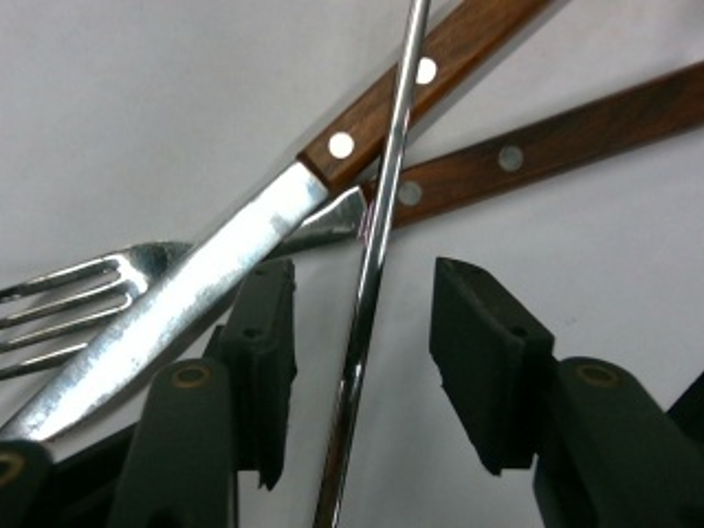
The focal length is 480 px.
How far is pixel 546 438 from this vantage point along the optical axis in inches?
2.76

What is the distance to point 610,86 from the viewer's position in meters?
0.133

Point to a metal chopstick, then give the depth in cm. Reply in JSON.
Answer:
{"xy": [394, 144], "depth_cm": 11.6}

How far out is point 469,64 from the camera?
121 mm

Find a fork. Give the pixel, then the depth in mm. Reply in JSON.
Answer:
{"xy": [36, 313], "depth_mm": 112}

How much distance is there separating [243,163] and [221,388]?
74 mm

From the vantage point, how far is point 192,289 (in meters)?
0.113

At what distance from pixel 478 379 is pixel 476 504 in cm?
6.4

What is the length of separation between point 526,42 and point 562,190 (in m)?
0.041

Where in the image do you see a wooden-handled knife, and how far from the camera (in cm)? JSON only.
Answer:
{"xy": [223, 254], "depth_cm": 11.4}

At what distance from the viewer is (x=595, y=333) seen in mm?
131

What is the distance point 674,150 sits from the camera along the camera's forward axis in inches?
5.30

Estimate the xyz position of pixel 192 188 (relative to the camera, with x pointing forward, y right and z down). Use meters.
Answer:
(0.122, -0.042, -0.020)

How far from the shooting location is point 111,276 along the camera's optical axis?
0.117 metres

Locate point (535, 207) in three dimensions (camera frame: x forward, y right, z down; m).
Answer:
(0.131, 0.049, -0.015)

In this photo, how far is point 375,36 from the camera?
0.128 meters
